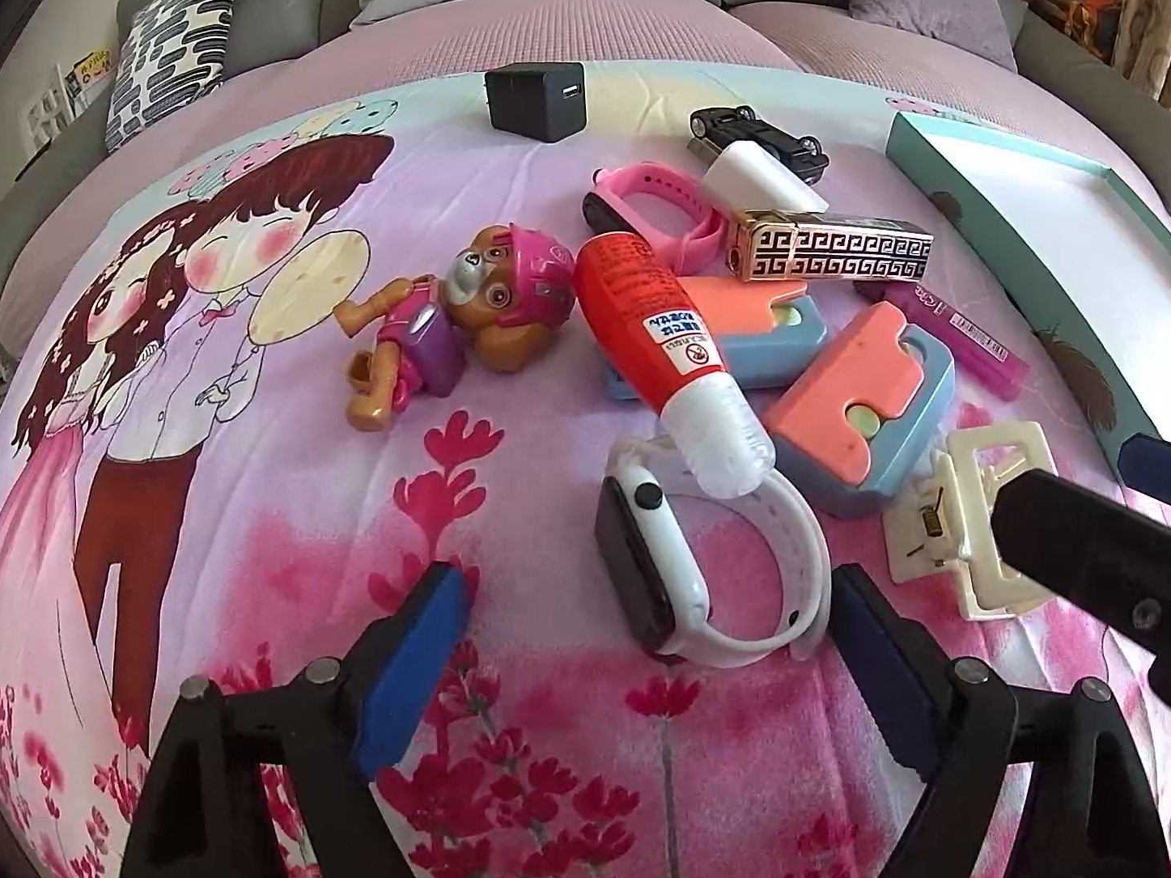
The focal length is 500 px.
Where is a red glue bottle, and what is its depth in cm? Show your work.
Pixel: (642, 317)
Edge pixels: (634, 387), (713, 340)
Size in the image = √((713 − 634)² + (387 − 340)²) = 92 px
True size ≈ 2.1 cm
Distance = focal length × true size / size in the image = 500 × 2.1 / 92 = 11.4 cm
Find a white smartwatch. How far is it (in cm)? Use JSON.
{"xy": [659, 584], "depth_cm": 9.0}
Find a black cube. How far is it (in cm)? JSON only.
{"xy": [538, 102], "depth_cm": 20.9}
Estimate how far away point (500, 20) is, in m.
0.41
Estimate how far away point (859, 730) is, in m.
0.10
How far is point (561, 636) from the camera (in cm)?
11.1
